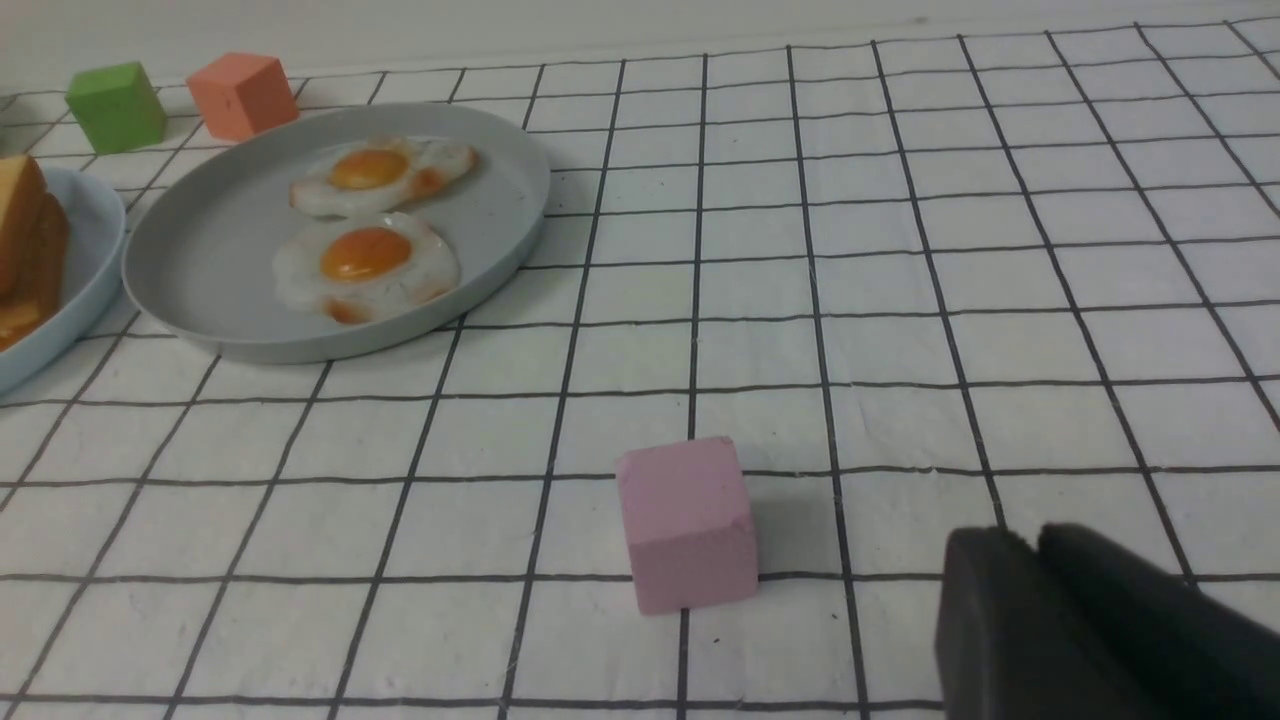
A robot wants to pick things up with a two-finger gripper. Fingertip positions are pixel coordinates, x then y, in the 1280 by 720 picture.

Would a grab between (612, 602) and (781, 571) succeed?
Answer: Yes

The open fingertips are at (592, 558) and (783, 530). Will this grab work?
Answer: Yes

